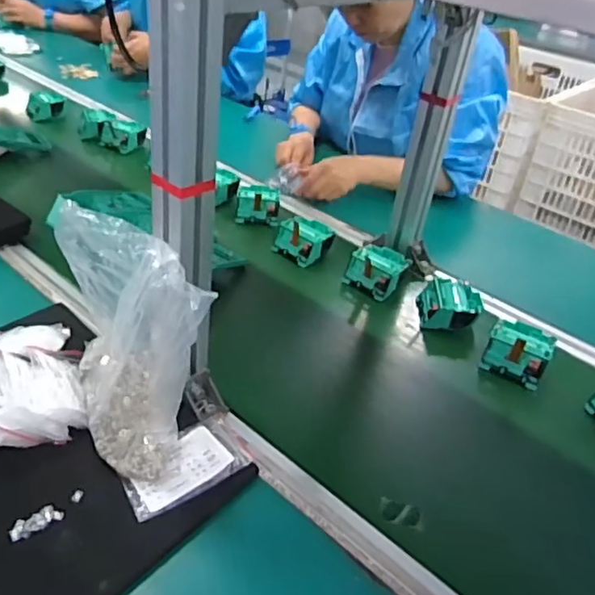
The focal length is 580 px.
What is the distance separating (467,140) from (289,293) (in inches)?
18.40

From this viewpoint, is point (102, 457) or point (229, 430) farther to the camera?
point (229, 430)

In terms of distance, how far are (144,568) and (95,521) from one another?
2.41 inches

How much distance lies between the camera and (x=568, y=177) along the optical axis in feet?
5.080

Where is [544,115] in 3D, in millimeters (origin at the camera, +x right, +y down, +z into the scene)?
(638, -474, 1534)

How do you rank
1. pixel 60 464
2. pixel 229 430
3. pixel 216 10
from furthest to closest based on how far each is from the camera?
pixel 229 430, pixel 60 464, pixel 216 10

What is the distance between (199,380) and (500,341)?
0.378 metres

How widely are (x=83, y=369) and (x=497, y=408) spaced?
0.465 meters

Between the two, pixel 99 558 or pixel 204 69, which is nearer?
pixel 204 69

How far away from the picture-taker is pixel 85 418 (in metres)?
0.565

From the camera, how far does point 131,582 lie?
47.4cm

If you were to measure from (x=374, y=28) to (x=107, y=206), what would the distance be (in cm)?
55.6

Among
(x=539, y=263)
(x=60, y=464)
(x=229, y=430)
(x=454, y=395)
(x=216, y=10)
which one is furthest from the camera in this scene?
(x=539, y=263)

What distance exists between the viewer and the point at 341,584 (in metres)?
0.494

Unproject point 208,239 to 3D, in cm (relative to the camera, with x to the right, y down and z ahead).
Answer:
(-8.3, -5.4, 53.8)

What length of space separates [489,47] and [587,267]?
0.529m

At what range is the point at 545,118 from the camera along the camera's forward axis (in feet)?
5.034

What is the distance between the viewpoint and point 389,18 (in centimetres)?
103.0

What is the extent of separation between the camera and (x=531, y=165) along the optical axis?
1610mm

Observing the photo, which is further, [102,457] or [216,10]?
[102,457]

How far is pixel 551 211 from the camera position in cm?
160.8

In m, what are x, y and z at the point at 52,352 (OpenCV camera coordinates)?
(-0.259, 0.058, 0.606)

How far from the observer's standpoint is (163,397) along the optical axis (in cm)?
51.6
